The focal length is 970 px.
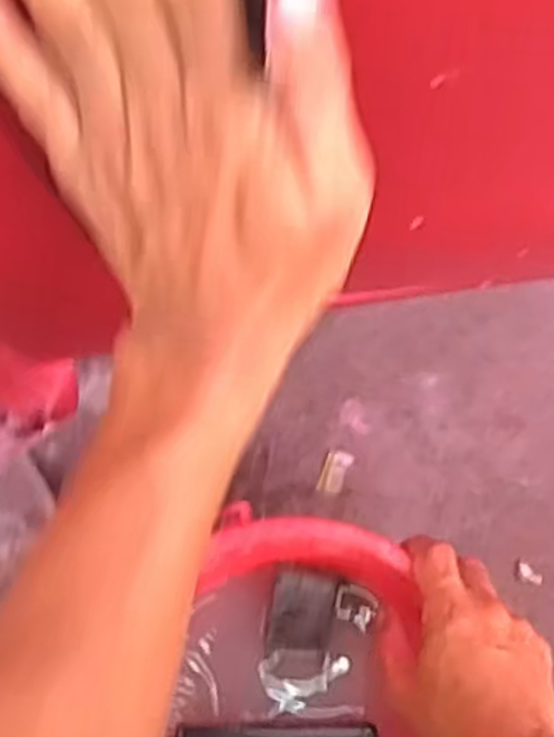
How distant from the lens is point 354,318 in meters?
0.892

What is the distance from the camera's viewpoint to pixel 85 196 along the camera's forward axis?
34.3 centimetres

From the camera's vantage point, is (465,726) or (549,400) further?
(549,400)

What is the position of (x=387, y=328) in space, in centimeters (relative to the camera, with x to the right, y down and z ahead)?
(10.0, -3.5, 88.9)

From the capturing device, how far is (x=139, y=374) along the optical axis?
0.351 m

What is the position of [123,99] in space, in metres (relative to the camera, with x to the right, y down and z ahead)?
(-0.048, -0.082, 0.315)

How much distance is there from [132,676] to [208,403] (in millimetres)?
97

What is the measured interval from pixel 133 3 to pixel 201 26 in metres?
0.021

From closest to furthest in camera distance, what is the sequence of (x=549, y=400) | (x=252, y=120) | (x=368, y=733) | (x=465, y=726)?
(x=252, y=120) → (x=465, y=726) → (x=368, y=733) → (x=549, y=400)

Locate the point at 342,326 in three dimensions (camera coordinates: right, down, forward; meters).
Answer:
(0.060, -0.036, 0.892)

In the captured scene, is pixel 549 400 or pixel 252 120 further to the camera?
pixel 549 400

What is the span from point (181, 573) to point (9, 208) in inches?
12.57

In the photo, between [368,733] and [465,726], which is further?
[368,733]

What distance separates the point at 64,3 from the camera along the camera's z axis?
0.299 m

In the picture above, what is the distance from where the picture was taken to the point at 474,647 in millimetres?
532

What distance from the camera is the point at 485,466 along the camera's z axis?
33.70 inches

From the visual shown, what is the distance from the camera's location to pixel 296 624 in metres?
0.626

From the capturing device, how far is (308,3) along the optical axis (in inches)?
11.78

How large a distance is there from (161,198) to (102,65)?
1.69 inches

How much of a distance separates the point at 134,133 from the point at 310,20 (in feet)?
0.211

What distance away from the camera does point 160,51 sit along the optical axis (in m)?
0.303

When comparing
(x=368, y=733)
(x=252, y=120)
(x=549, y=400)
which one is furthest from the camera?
(x=549, y=400)
